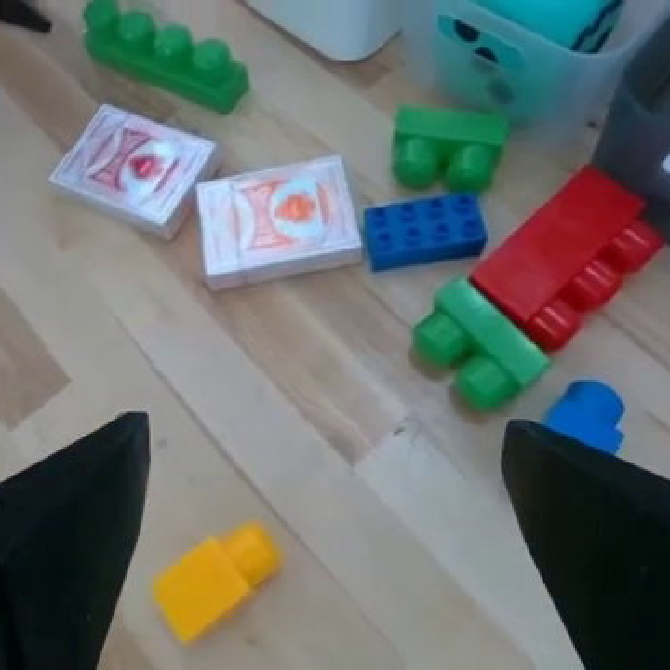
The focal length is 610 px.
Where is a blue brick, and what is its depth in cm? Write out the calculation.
Position in the image: (423, 231)
Opposite edges: (368, 240), (482, 222)
Size in the image = √((482 - 368)² + (240 - 222)²) = 115 px
Physical size ≈ 6.4 cm
Distance = focal length · physical size / size in the image = 610 · 6.4 / 115 = 33.9 cm
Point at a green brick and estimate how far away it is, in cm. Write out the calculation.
Position in the image: (468, 337)
Opposite edges: (434, 309), (520, 392)
Size in the image = √((520 - 434)² + (392 - 309)²) = 120 px
Physical size ≈ 5.9 cm
Distance = focal length · physical size / size in the image = 610 · 5.9 / 120 = 30.0 cm
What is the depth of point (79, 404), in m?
0.350
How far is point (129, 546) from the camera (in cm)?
9.7
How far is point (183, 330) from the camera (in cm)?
36.0
